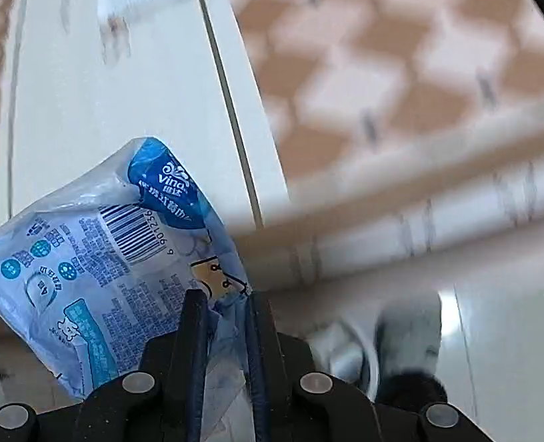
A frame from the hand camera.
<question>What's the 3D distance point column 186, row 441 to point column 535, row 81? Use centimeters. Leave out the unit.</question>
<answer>27</answer>
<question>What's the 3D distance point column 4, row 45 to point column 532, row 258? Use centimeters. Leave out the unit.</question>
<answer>54</answer>
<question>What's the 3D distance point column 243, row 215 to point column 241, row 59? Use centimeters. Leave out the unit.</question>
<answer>11</answer>
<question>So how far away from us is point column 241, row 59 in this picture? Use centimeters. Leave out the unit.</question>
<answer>27</answer>
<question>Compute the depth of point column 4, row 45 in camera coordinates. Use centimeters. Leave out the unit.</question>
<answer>38</answer>
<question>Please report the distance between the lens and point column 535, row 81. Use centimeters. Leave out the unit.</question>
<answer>21</answer>
